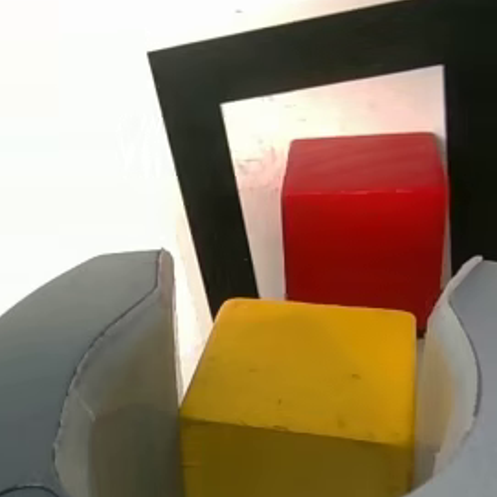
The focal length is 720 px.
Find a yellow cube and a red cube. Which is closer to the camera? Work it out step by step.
Yellow cube: at (296, 413), depth ≈ 11.4 cm
Red cube: at (365, 198), depth ≈ 17.5 cm
Compare the depths: 11.4 < 17.5
Closer to the camera: yellow cube
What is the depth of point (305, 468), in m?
0.11
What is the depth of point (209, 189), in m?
0.23
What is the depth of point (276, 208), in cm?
22.3
